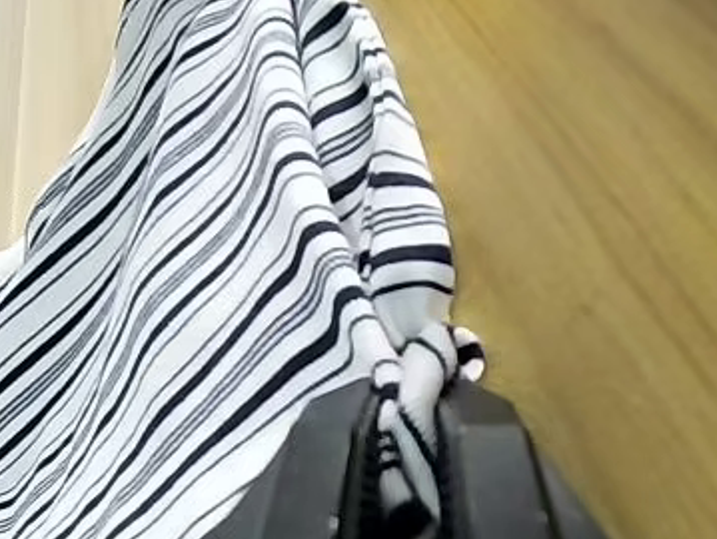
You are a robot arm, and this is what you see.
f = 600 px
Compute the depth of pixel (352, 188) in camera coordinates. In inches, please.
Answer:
about 5.4 inches
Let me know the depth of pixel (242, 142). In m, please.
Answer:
about 0.169 metres
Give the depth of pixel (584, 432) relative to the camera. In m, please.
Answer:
about 0.089 metres
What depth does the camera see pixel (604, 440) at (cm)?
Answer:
about 8.7 centimetres
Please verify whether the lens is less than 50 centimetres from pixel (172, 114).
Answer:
yes
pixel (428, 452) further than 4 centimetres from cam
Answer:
yes
